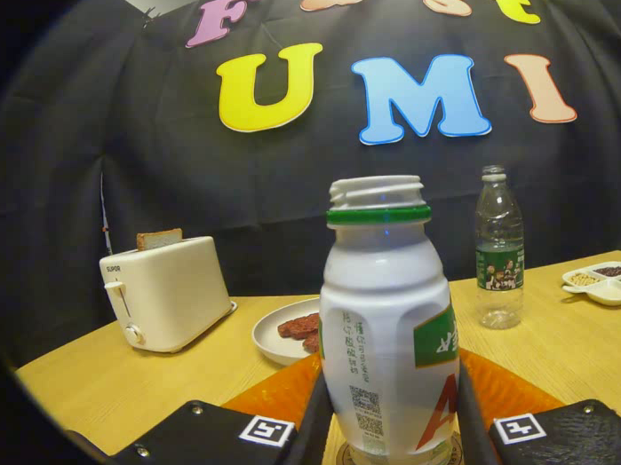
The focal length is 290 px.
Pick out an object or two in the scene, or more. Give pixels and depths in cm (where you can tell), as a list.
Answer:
- white divided dish (612,281): 24.5 cm
- cream toaster (163,291): 34.5 cm
- white plate (274,331): 33.9 cm
- clear water bottle (499,251)

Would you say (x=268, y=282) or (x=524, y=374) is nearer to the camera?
(x=524, y=374)

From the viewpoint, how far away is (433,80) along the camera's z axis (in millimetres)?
627

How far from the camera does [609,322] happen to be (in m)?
0.180

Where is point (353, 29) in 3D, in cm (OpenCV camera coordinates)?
(6.5, -69.3, 66.7)

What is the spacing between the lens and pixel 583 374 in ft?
0.438

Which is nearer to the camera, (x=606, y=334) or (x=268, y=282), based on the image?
(x=606, y=334)

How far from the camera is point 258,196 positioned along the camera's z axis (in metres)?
0.689

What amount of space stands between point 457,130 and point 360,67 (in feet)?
1.074

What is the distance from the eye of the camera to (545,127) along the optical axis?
0.568 m

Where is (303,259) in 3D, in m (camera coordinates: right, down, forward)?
(-0.018, 0.071, 0.676)

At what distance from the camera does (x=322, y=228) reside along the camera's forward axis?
2.187 ft

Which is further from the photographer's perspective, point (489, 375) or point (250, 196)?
point (250, 196)

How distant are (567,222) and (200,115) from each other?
107.0 centimetres

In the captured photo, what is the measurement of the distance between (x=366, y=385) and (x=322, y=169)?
2.041ft

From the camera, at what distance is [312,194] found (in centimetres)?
67.0

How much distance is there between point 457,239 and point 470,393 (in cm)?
61.3

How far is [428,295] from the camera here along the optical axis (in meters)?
0.086
